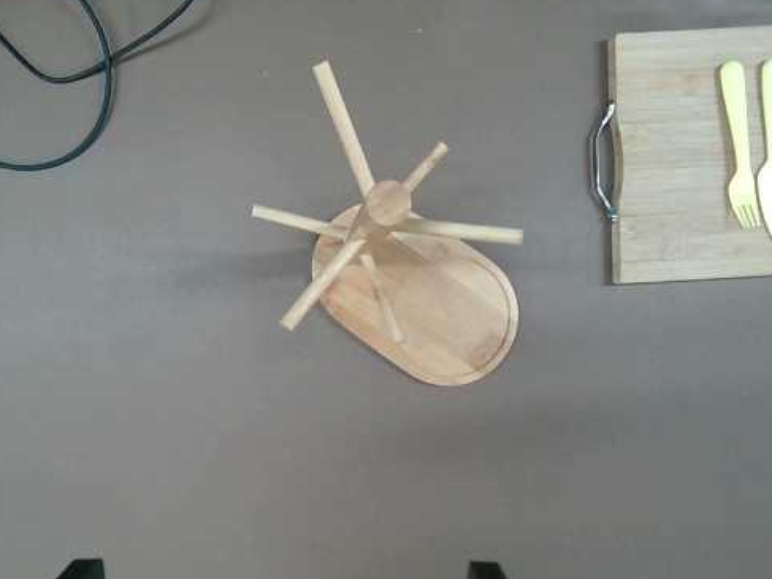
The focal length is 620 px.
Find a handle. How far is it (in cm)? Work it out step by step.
Position in the image: (729, 73)
Opposite edges: (730, 61), (742, 169)
Apparent span = √((742 - 730)² + (169 - 61)²) = 109 px
Real span ≈ 10.3 cm
Depth = focal length · real span / apparent span = 620 · 10.3 / 109 = 58.6 cm
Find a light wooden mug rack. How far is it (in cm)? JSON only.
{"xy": [424, 299], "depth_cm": 60.7}
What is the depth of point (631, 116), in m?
0.59
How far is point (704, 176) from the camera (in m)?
0.60
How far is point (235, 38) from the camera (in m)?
0.59
